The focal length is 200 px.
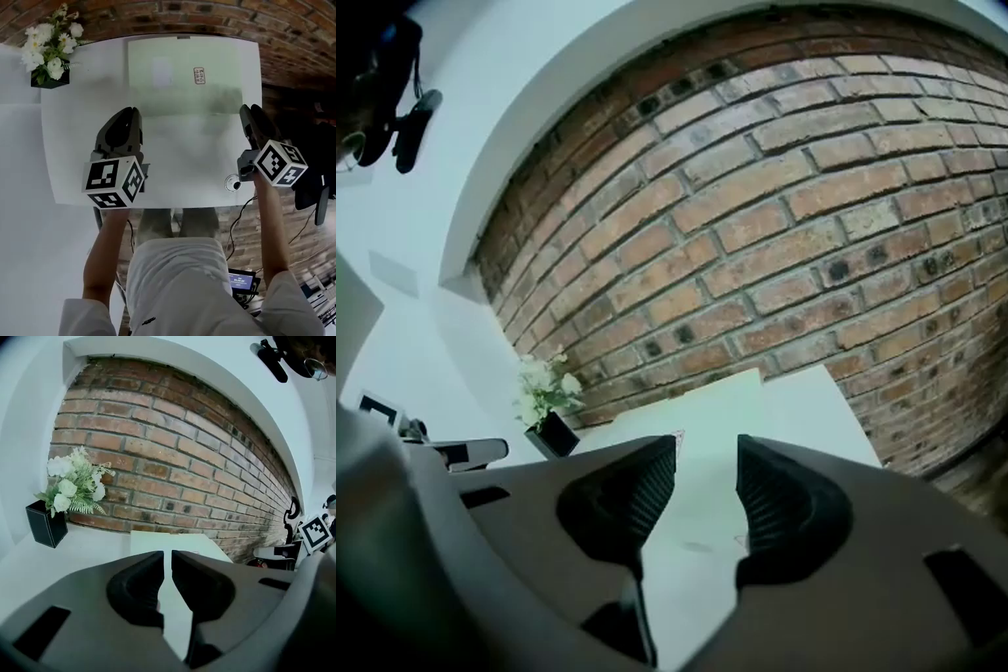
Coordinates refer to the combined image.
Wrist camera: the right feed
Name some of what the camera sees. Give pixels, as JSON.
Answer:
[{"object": "sheet", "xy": [705, 410]}]

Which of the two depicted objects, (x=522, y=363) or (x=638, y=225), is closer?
(x=638, y=225)

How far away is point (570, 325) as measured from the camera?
477mm

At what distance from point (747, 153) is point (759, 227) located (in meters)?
0.127

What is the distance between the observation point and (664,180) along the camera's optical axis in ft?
0.953

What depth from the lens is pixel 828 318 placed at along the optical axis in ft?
0.902

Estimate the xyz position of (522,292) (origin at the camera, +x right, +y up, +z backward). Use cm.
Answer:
(-42.5, 12.2, -50.4)

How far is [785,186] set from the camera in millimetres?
232

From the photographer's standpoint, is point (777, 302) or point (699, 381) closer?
point (777, 302)

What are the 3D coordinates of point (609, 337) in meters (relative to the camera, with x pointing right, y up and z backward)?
(-0.140, -0.004, -0.445)

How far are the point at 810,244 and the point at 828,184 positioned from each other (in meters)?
0.106

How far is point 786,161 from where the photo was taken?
21.5 cm

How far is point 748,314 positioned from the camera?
12.73 inches

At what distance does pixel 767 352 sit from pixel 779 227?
0.710 ft

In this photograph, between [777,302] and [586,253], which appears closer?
[777,302]

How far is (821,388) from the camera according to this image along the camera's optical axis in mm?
261

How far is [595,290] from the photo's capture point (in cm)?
41.4

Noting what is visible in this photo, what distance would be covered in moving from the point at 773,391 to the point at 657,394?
0.262 m
